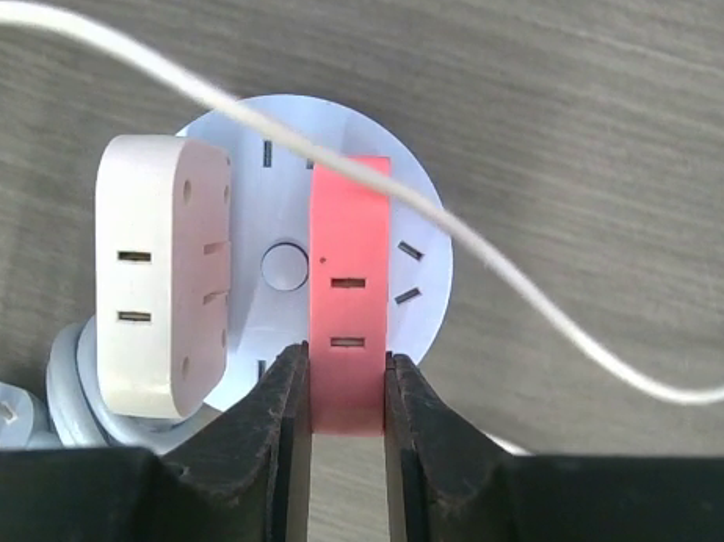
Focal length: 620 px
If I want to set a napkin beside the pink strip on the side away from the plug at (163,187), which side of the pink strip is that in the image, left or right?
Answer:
right
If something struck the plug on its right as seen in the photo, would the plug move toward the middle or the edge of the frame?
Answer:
the edge
